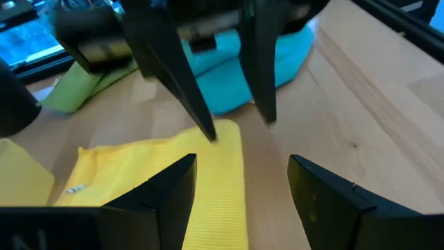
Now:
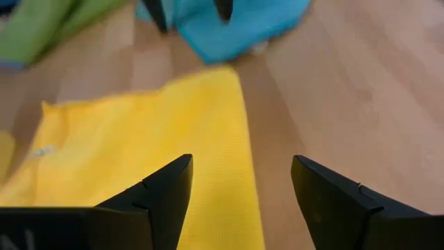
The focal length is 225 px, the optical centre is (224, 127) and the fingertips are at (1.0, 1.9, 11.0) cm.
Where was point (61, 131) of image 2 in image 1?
[91, 171]
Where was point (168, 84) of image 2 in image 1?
[180, 134]
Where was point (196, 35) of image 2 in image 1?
[207, 90]
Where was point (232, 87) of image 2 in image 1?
[232, 135]
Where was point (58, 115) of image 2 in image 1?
[90, 158]
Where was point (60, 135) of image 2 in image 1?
[89, 174]
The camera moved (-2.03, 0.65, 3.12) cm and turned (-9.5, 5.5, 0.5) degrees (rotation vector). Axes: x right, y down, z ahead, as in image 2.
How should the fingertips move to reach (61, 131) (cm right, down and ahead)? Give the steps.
Match in image 1: (91, 171)
Lens distortion: small
Without the rotation = (91, 171) rotated by (9.5, -5.5, -0.5) degrees = (63, 136)
Disparity in y = 136 − 131 = 5 px, too small to triangulate
Depth ≈ 20.4 cm
Right of the camera = (x − centre x) × depth ÷ focal length = (61 − 224) × 20.4 ÷ 225 = -14.8 cm
Down from the camera = (y − centre y) × depth ÷ focal length = (131 − 127) × 20.4 ÷ 225 = 0.4 cm
Offset = (right, down, depth) − fingertips = (-14.8, 0.4, 20.4) − (1.0, 1.9, 11.0) = (-15.8, -1.5, 9.4) cm
Between the fingers? no
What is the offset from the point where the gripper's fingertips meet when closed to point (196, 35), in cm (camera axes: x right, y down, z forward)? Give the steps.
Match in image 1: (207, 90)
Lens distortion: small
Without the rotation = (207, 90) rotated by (9.5, -5.5, -0.5) degrees = (183, 50)
Disparity in y = 50 − 35 = 15 px
Pixels from centre = 50 − 127 = -77 px
Depth = (focal length × move down − pixels from centre × move ahead) ÷ disparity = (225 × 0.65 − (-77) × 3.12) ÷ 15 = (146.25 − (-240.24)) ÷ 15 = 386.49 ÷ 15 = 25.8 cm
Right of the camera = (x − centre x) × depth ÷ focal length = (196 − 224) × 25.8 ÷ 225 = -3.2 cm
Down from the camera = (y − centre y) × depth ÷ focal length = (35 − 127) × 25.8 ÷ 225 = -10.5 cm
Offset = (right, down, depth) − fingertips = (-3.2, -10.5, 25.8) − (1.0, 1.9, 11.0) = (-4.2, -12.4, 14.8) cm
Between the fingers? no
